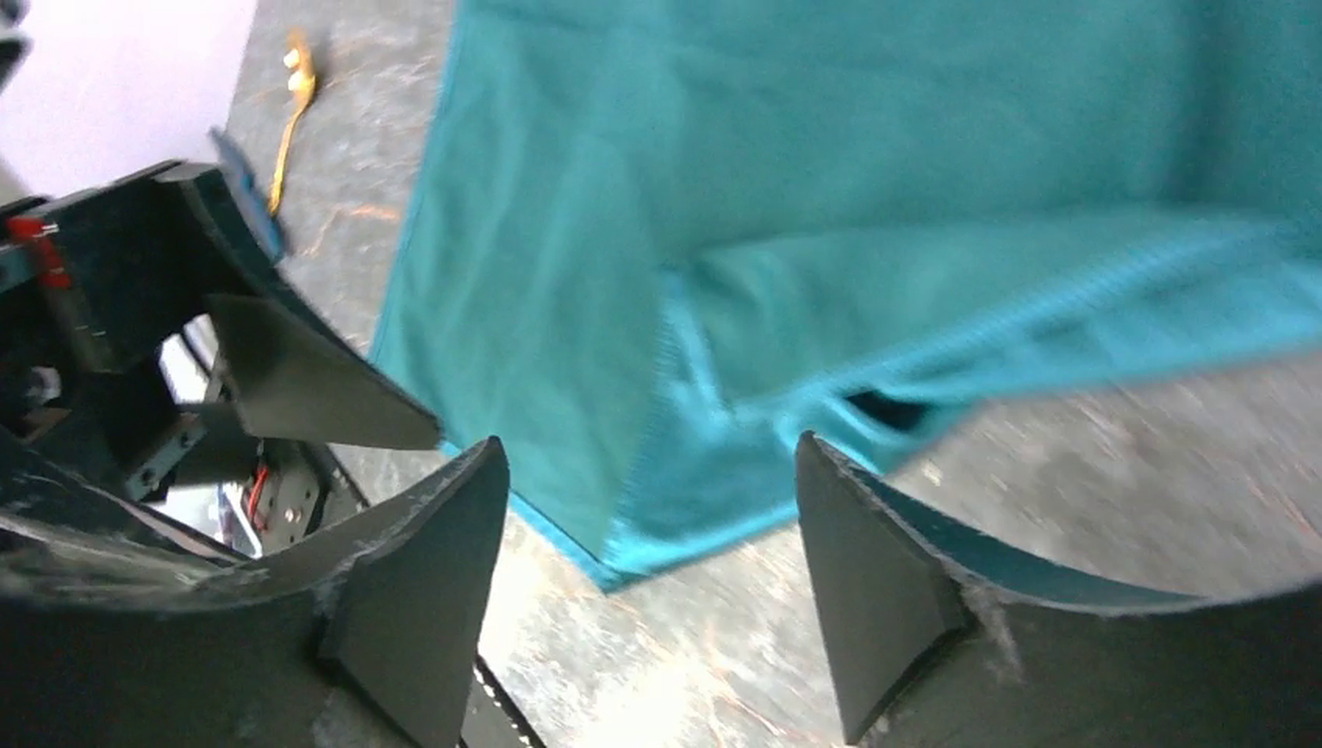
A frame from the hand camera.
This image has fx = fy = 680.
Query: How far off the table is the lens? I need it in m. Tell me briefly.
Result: The camera is at 0.237 metres.
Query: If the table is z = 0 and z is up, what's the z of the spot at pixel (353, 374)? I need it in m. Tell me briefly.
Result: It's 0.109 metres up.
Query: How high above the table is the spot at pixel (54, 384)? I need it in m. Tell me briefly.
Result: It's 0.187 metres up.
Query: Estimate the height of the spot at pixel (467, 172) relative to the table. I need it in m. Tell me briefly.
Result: It's 0.000 metres up.
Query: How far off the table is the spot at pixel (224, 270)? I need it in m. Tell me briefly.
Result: It's 0.145 metres up.
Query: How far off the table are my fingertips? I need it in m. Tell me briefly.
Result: The tips are 0.118 metres up.
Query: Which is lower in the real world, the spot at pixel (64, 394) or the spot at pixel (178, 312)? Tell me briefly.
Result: The spot at pixel (178, 312) is lower.
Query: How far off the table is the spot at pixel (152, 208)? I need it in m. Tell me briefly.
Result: Its height is 0.165 metres.
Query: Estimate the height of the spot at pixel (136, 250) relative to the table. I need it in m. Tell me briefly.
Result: Its height is 0.169 metres.
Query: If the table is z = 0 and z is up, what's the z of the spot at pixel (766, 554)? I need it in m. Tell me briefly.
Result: It's 0.000 metres up.
